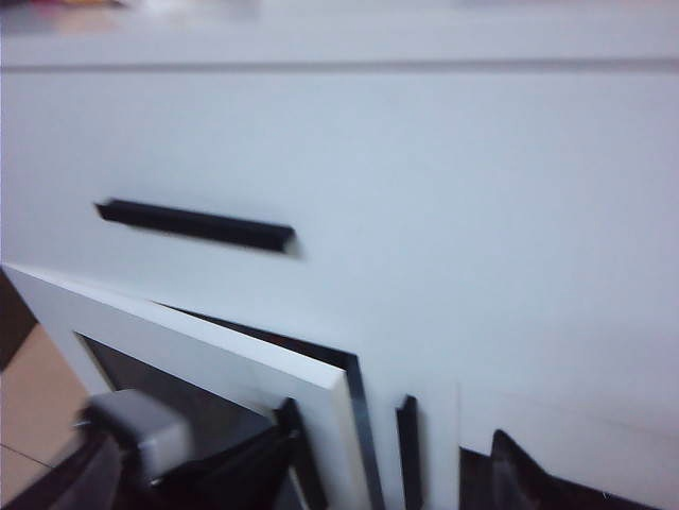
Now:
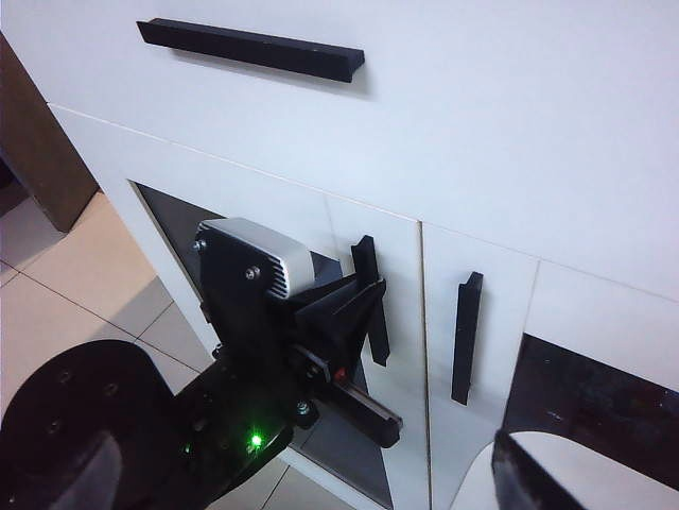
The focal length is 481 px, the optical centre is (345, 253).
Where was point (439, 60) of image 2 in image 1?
[352, 235]
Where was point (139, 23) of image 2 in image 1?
[98, 206]
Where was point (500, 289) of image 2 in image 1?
[431, 409]
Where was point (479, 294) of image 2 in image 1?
[415, 415]
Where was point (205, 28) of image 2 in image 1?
[157, 208]
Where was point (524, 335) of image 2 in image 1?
[460, 449]
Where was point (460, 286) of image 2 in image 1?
[397, 411]
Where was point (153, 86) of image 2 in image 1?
[107, 250]
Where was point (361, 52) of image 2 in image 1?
[292, 230]
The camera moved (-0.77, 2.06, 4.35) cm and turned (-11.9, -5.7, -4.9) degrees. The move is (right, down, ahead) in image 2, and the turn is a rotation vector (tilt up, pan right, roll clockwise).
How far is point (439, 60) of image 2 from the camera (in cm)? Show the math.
Same point in image 1: (352, 235)
Lens distortion: small
With the camera's turn undone = (352, 235) rotated by (11.9, 5.7, 4.9) degrees = (407, 135)
Parallax in y = 135 - 60 = 75 px
Pixels from centre = 135 - 253 = -118 px
Depth = (focal length × move down - pixels from centre × move ahead) / parallax = (481 × 2.06 - (-118) × 4.35) / 75 = (990.86 - (-513.3)) / 75 = 1504.16 / 75 = 20.1 cm
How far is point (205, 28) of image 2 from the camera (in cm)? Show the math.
Same point in image 1: (157, 208)
Lens distortion: small
With the camera's turn undone = (157, 208) rotated by (11.9, 5.7, 4.9) degrees = (212, 93)
Parallax in y = 93 - 28 = 65 px
Pixels from centre = 93 - 253 = -160 px
Depth = (focal length × move down - pixels from centre × move ahead) / parallax = (481 × 2.06 - (-160) × 4.35) / 65 = (990.86 - (-696)) / 65 = 1686.86 / 65 = 26.0 cm
